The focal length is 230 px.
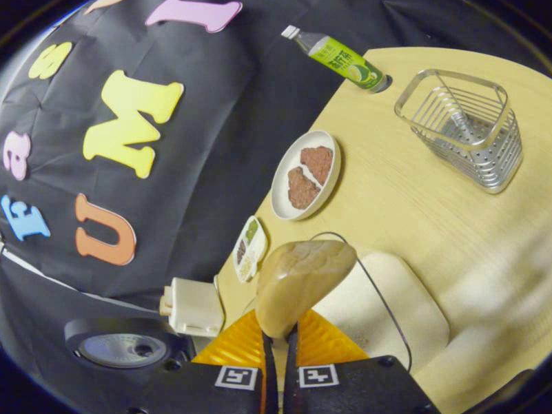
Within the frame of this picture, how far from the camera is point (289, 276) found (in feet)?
0.262

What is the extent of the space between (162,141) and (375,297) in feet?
2.282

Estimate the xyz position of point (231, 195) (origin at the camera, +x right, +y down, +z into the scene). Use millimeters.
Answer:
(-145, -45, 721)

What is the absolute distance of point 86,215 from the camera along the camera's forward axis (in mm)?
628

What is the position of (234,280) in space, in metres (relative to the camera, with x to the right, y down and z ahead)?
(-0.117, 0.236, 0.587)

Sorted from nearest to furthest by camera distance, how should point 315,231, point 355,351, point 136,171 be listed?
point 355,351 → point 315,231 → point 136,171

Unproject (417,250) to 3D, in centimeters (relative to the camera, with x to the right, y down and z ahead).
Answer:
(15.4, 5.1, 20.0)

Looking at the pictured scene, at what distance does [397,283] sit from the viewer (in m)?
0.188

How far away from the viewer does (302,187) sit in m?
0.437

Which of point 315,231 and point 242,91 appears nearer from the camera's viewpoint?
point 315,231

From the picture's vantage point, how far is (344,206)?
1.101 feet

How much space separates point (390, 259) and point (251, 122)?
570mm

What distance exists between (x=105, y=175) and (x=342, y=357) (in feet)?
2.754

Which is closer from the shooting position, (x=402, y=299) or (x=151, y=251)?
(x=402, y=299)

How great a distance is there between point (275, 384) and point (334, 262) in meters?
0.062

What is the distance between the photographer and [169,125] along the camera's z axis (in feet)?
1.893

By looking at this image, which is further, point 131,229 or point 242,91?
point 131,229

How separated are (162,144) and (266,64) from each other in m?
0.416

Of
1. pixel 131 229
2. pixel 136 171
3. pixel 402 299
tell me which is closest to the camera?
pixel 402 299

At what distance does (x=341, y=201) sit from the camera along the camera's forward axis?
1.131ft

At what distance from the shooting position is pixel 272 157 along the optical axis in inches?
26.81

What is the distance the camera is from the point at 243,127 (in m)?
0.618

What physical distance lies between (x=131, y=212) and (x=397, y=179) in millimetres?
800
